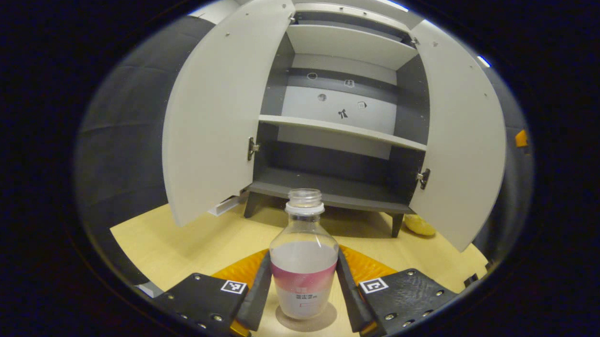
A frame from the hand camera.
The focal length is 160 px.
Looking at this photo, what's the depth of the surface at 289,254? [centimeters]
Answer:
Close to 9.9 centimeters.
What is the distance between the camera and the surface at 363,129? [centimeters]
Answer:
Roughly 35.3 centimeters from the viewpoint.
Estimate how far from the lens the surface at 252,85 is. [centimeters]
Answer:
Its depth is about 29.9 centimeters.
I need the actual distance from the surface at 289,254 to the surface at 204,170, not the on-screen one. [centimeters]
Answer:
Approximately 20.5 centimeters.
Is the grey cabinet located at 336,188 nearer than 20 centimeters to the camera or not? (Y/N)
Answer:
N
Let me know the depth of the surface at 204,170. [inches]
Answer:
8.6 inches from the camera.
